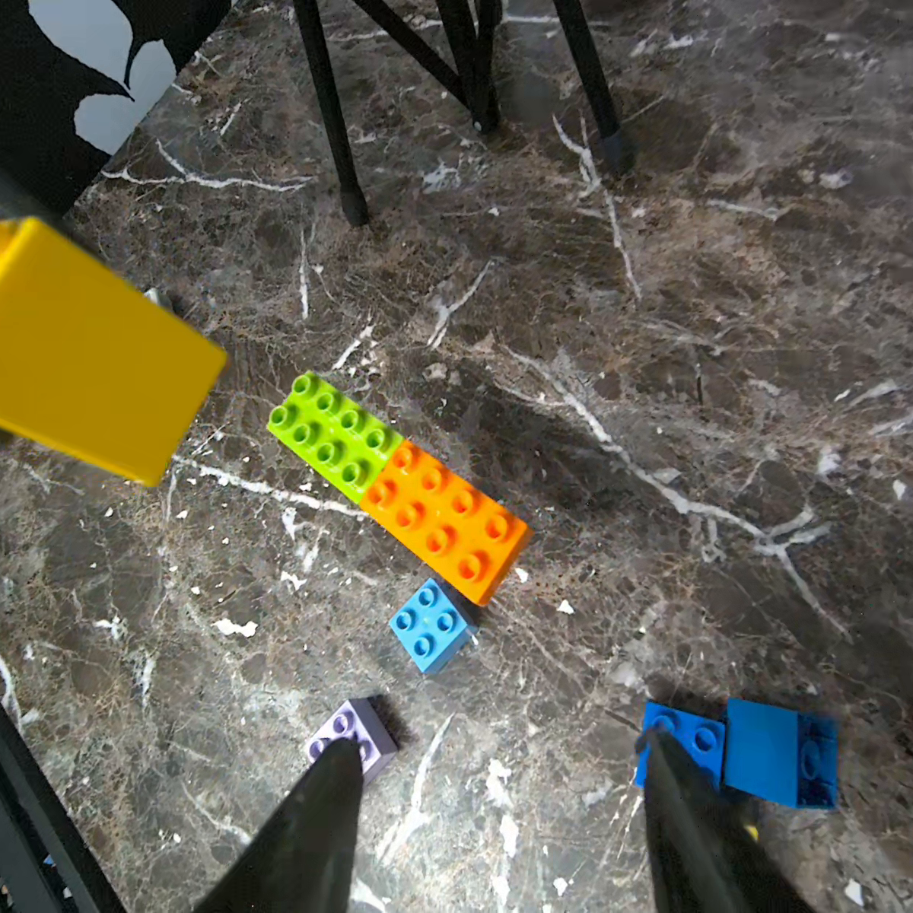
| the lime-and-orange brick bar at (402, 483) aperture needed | 3.1 cm |
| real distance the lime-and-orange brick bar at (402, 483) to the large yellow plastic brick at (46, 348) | 12.1 cm |
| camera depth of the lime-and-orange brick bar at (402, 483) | 20.0 cm |
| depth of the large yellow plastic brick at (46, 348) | 9.1 cm |
